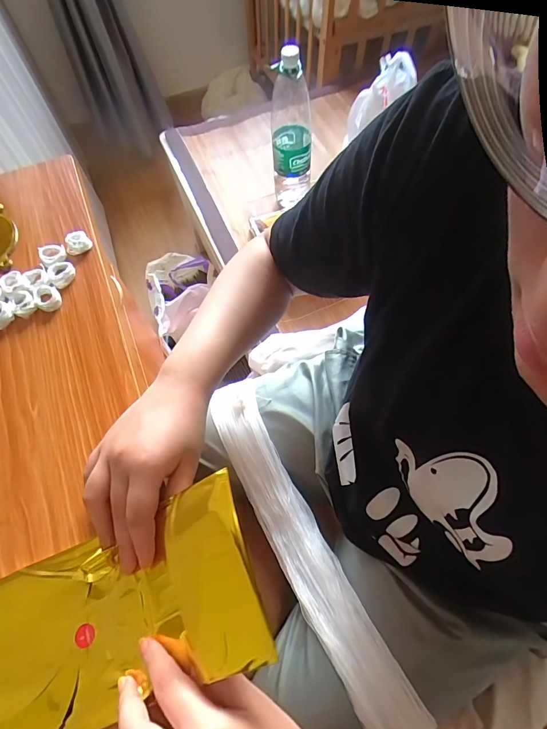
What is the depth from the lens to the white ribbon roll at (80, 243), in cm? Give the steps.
Edge pixels: (64, 243), (93, 243)
Actual size across the view ≈ 3.4 cm
Size in pixels = 93 - 64 = 29 px
Focal length ≈ 370 px
Depth = focal length · actual size / size in pixels = 370 · 3.4 / 29 = 43.4 cm
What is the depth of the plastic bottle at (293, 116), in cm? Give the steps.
Edge pixels: (286, 44), (294, 204)
Actual size across the view ≈ 34.5 cm
Size in pixels = √((294 - 286)² + (204 - 44)²) = 160 px
Depth = focal length · actual size / size in pixels = 370 · 34.5 / 160 = 79.8 cm
